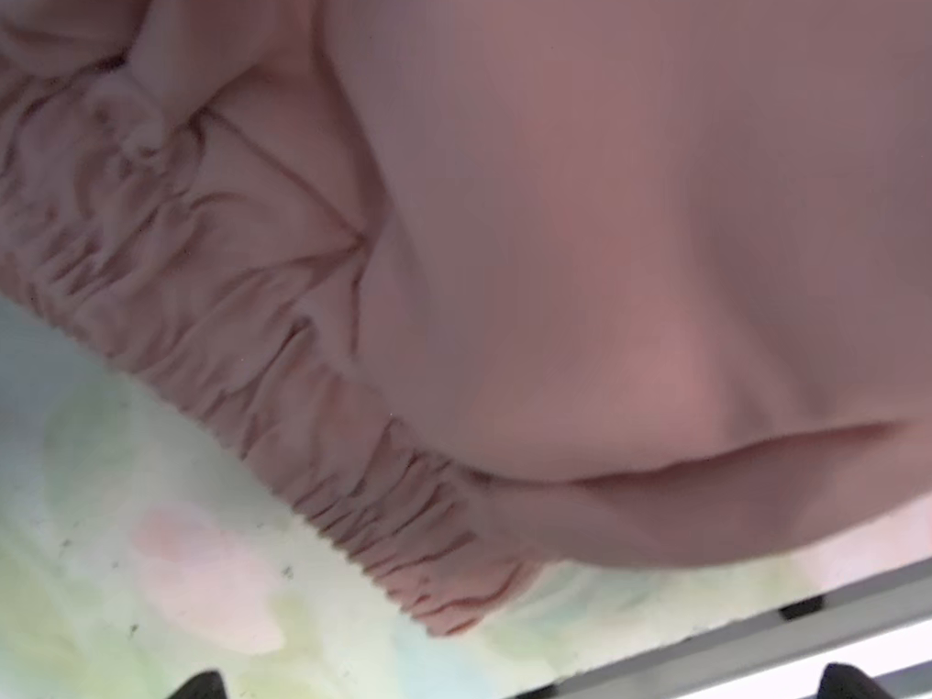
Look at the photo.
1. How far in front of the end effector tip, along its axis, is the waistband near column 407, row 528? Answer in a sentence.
To be level with the waistband near column 407, row 528, the gripper must still advance 0.8 in.
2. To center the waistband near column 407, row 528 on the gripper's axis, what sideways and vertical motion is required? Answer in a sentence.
The in-plane displacement between the gripper axis and the waistband near column 407, row 528 amounts to 0.7 in to the left and 0.5 in up.
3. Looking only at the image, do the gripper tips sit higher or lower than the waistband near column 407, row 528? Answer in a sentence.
The gripper tips are lower in the image.
